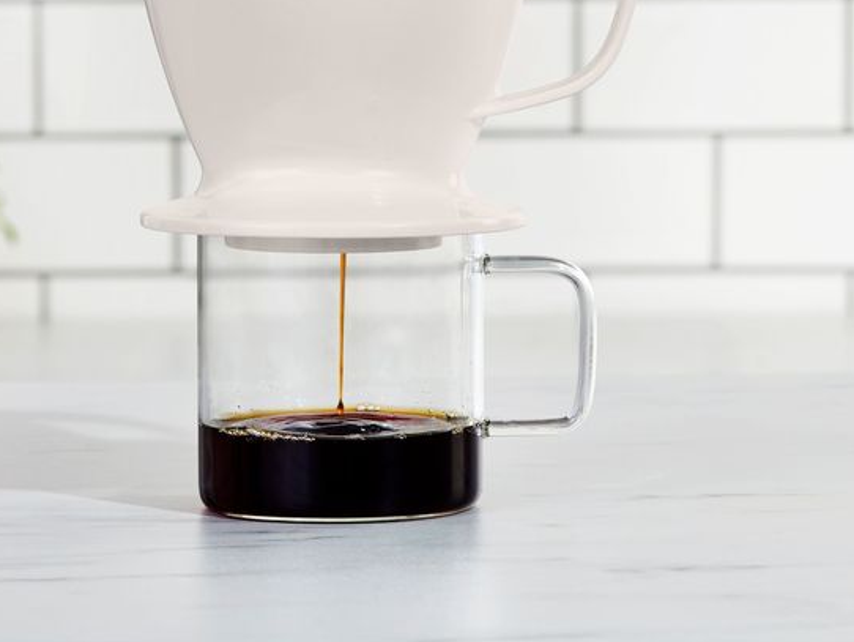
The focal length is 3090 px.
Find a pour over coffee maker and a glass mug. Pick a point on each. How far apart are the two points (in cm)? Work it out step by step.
Pour over coffee maker: at (344, 104), depth ≈ 87.2 cm
Glass mug: at (353, 374), depth ≈ 89.8 cm
Difference across the image ≈ 7.9 cm
Depth difference = 89.8 - 87.2 = 2.6 cm
Distance = sqrt(difference across the image^2 + depth difference^2) = sqrt(7.9^2 + 2.6^2) = 8.3 cm
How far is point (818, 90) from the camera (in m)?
1.573
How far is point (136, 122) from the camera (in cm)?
155.9
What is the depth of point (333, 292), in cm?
89.4
